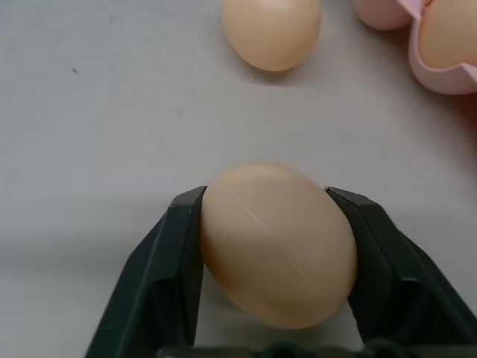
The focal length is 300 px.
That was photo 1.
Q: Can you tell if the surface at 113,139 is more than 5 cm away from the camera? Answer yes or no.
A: yes
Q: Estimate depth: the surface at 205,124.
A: 12.3 cm
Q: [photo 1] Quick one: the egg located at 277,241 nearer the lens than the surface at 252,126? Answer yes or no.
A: yes
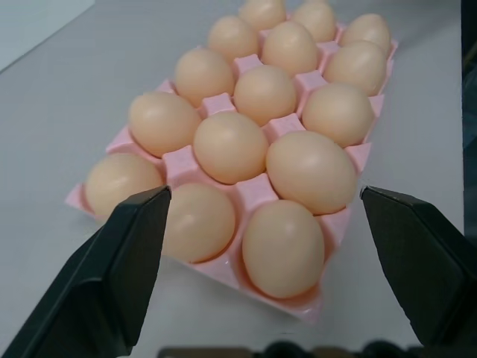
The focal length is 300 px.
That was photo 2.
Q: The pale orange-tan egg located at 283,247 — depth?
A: 12.0 cm
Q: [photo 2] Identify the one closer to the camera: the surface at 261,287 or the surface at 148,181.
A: the surface at 261,287
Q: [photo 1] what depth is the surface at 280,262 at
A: 7.0 cm
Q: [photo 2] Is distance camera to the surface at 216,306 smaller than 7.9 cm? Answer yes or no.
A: no
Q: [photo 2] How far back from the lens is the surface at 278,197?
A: 14.8 cm
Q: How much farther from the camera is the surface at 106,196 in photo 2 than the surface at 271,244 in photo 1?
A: 6.5 cm
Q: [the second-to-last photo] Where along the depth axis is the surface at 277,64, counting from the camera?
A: 12.0 cm
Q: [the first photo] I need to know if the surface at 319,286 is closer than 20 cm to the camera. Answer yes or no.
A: yes
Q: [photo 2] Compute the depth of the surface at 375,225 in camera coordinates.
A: 9.7 cm
